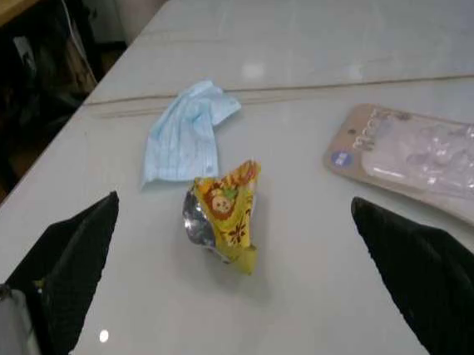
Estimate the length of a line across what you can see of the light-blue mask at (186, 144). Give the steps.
Physical size ≈ 13.7 cm
Edge pixels: (174, 180), (208, 80)
Size in pixels = √((208 - 174)² + (180 - 80)²) = 106 px
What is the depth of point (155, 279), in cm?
23.4
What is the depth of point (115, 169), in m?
0.330
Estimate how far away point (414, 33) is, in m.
0.406
